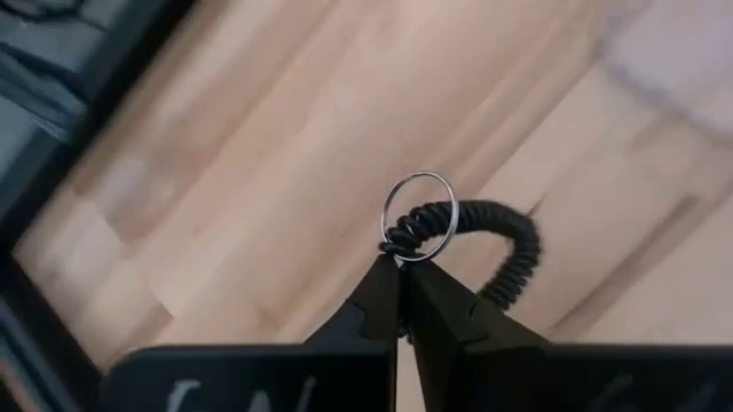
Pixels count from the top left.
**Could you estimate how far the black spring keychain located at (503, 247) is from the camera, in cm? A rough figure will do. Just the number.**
16

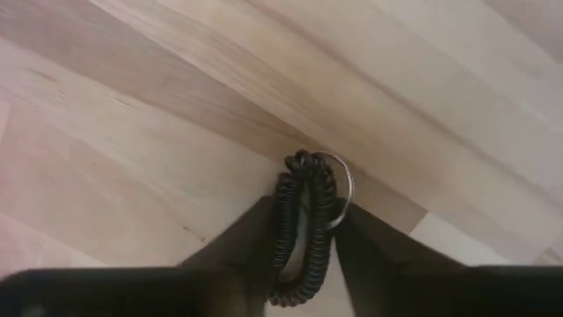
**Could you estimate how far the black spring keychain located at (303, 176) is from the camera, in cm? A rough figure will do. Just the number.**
10

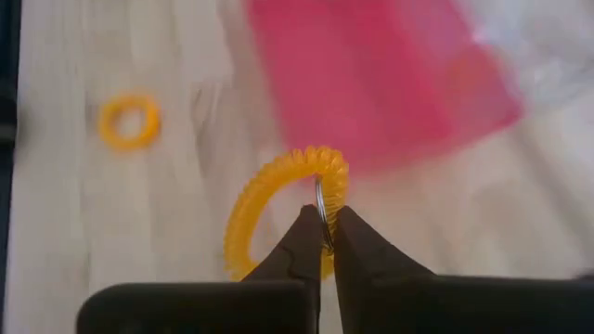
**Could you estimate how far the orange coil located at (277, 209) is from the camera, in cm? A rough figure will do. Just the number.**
25

